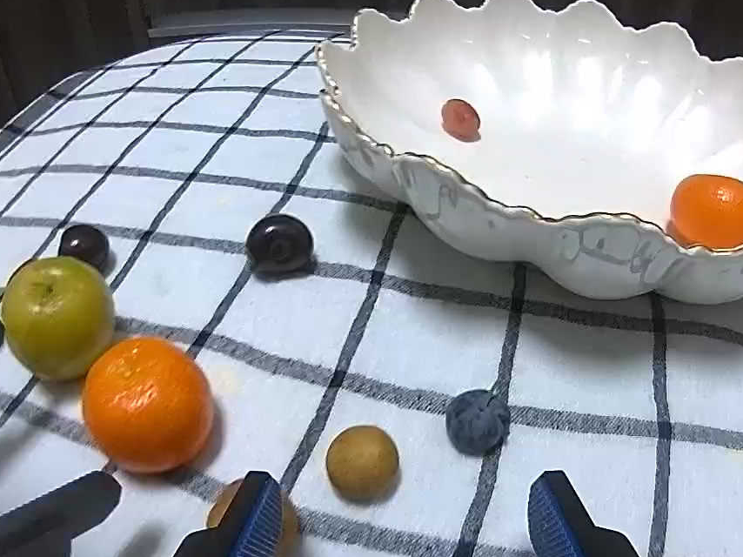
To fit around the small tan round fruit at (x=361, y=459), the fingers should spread 22 millimeters.
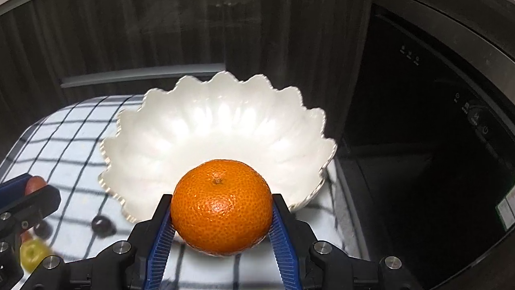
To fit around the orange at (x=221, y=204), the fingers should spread 43 millimeters.
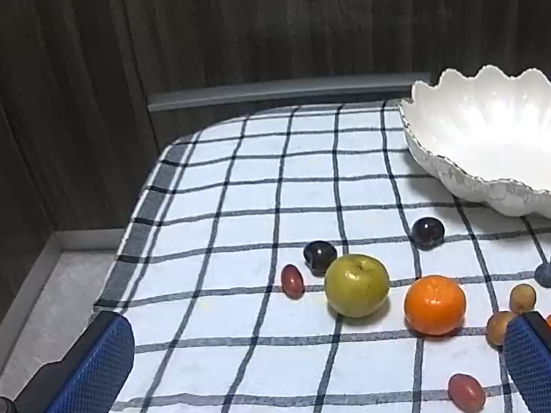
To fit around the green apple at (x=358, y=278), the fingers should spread 47 millimeters.
